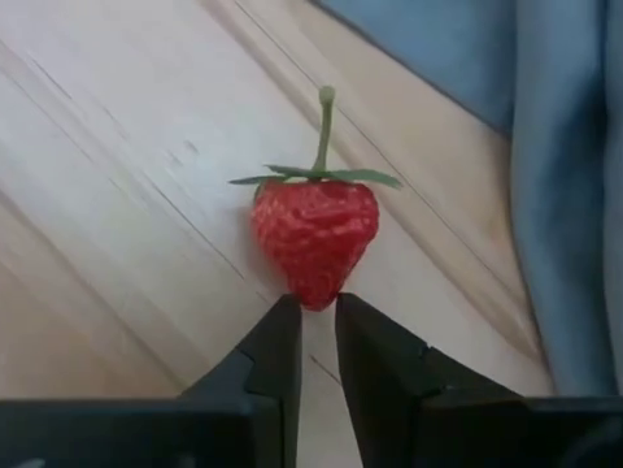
(1) Sideways, where's the grey-blue cloth @ column 601, row 182 compared to the fingertips in cm?
Solution: right: 8.6
(2) What move in the plane at right angles to the fingers makes the tool tip face the red strawberry @ column 314, row 234 head-on in cm?
Solution: left: 0.2; up: 2.2
(3) Looking through the wrist camera, do I go up or down to face the grey-blue cloth @ column 601, row 182 head-on?
Solution: up
(4) How far must I push the gripper forward so the fingertips line up with the grey-blue cloth @ column 601, row 182 in cm?
Solution: 2.7
